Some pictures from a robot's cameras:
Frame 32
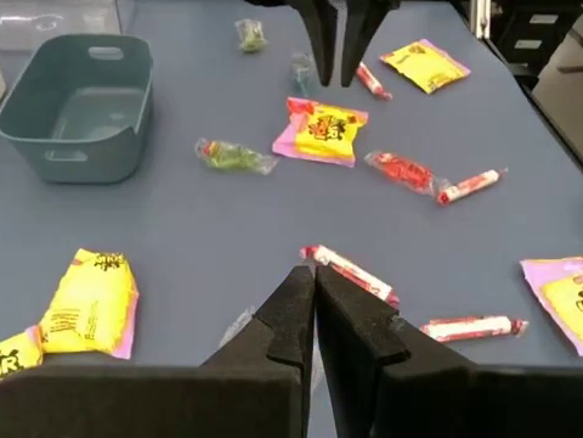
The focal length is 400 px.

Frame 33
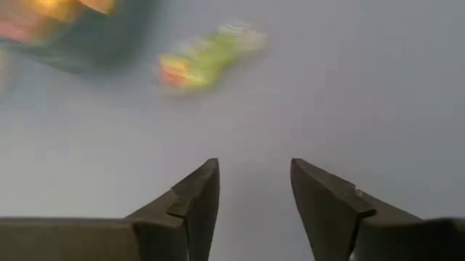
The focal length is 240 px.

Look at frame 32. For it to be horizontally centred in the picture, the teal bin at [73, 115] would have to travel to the right.
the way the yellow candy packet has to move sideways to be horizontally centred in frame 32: right.
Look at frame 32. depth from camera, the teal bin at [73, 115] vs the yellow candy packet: farther
